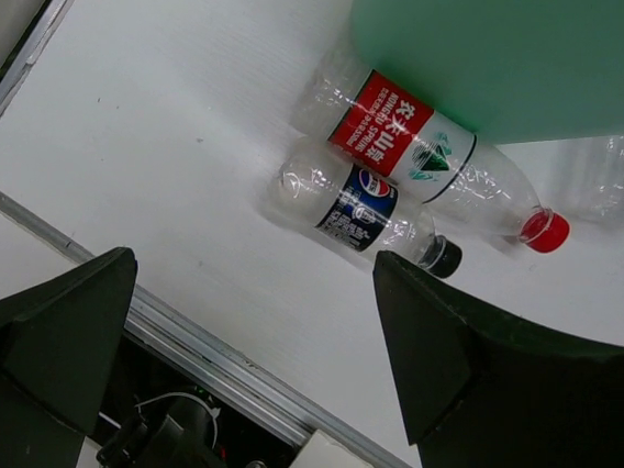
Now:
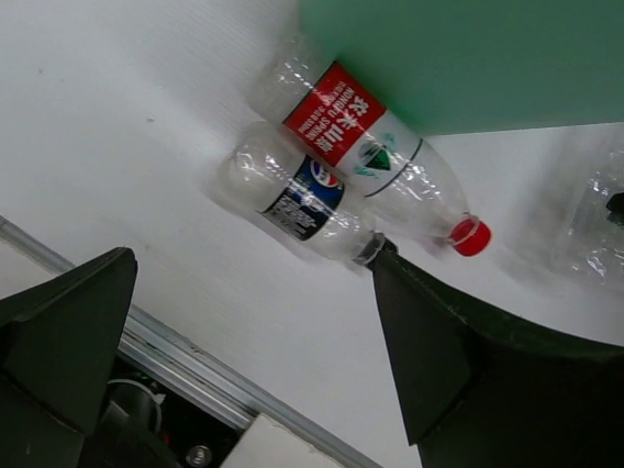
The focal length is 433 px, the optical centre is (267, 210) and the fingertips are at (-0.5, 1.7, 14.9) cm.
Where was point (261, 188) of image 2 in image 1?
[310, 202]
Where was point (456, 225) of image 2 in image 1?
[527, 221]
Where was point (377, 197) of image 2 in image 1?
[436, 201]
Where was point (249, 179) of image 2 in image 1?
[297, 196]
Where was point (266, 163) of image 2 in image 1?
[313, 177]
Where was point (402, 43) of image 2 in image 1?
[444, 44]
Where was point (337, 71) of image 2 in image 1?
[378, 79]
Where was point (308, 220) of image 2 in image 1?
[360, 232]
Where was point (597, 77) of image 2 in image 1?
out of view
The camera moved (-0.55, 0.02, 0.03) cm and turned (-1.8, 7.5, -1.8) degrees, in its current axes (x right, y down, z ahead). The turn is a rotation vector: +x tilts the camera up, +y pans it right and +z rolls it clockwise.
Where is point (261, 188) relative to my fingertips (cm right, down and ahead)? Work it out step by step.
Same point in image 1: (310, 202)
Lens distortion: small
Corrected for the turn = (310, 202) rotated by (1.8, -7.5, 1.8) degrees = (254, 189)
Shift in x = 254 - 261 = -7 px, too small to triangulate
Estimated depth ≈ 31.8 cm
Right of the camera = (x - centre x) · depth / focal length = (261 - 267) · 31.8 / 433 = -0.4 cm
Down from the camera = (y - centre y) · depth / focal length = (188 - 210) · 31.8 / 433 = -1.6 cm
From the fingertips = (right, down, depth) - fingertips = (-0.4, -1.6, 31.8) - (-0.5, 1.7, 14.9) = (0.1, -3.3, 16.9) cm
Between the fingers? no
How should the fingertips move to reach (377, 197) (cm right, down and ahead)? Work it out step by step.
Same point in image 1: (436, 201)
Lens distortion: small
Corrected for the turn = (436, 201) rotated by (1.8, -7.5, 1.8) degrees = (374, 192)
Shift in y = 192 - 197 = -5 px, too small to triangulate
Estimated depth ≈ 33.6 cm
Right of the camera = (x - centre x) · depth / focal length = (377 - 267) · 33.6 / 433 = 8.5 cm
Down from the camera = (y - centre y) · depth / focal length = (197 - 210) · 33.6 / 433 = -1.0 cm
From the fingertips = (right, down, depth) - fingertips = (8.5, -1.0, 33.6) - (-0.5, 1.7, 14.9) = (9.0, -2.7, 18.7) cm
Between the fingers? no
